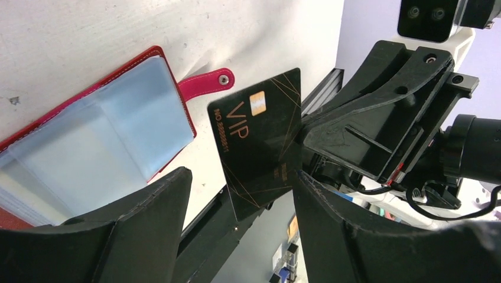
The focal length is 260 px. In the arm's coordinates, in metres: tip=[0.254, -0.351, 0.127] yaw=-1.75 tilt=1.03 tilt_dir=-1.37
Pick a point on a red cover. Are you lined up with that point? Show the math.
Red cover: pixel (201, 85)
Spot straight below the gripper: (240, 173)
Gap right in the image ≈ 0.078 m (measured parallel to the ground, though from here the point appears left of the landing spot)
Gap up in the image ≈ 0.011 m
Image right, in the arm's axes = (cos(yaw), sin(yaw)) = (cos(-1.75), sin(-1.75)) = (-0.178, -0.984)
Image up, in the arm's axes = (-sin(yaw), cos(yaw)) = (0.984, -0.178)
Move = gap right × image right + gap up × image up = 0.078 × (-0.178, -0.984) + 0.011 × (0.984, -0.178) = (-0.003, -0.079) m
Goal = tip + move = (0.254, -0.351) + (-0.003, -0.079) = (0.251, -0.430) m
Length of the move = √((-0.003)² + (-0.079)²) = 0.079 m
Lined up (within 0.02 m)? 0.079 ≥ 0.02, so no
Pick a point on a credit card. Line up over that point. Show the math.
Credit card: pixel (254, 116)
Spot straight below the gripper: (240, 173)
Gap right in the image ≈ 0.003 m
Gap up in the image ≈ 0.038 m
Image right, in the arm's axes = (cos(yaw), sin(yaw)) = (cos(-1.75), sin(-1.75)) = (-0.178, -0.984)
Image up, in the arm's axes = (-sin(yaw), cos(yaw)) = (0.984, -0.178)
Move = gap right × image right + gap up × image up = 0.003 × (-0.178, -0.984) + 0.038 × (0.984, -0.178) = (0.037, -0.010) m
Goal = tip + move = (0.254, -0.351) + (0.037, -0.010) = (0.291, -0.361) m
Length of the move = √(0.037² + (-0.010)²) = 0.038 m
Lined up before moving (within 0.02 m)? 0.038 ≥ 0.02, so no
